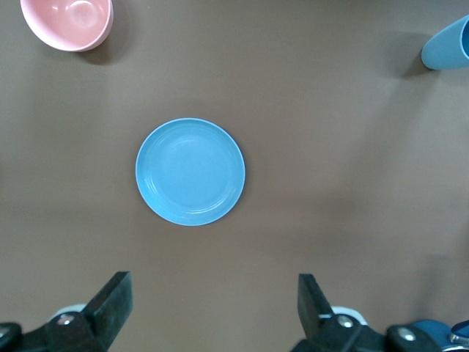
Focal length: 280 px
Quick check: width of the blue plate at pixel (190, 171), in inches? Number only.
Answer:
8.0
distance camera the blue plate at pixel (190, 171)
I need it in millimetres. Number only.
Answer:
537
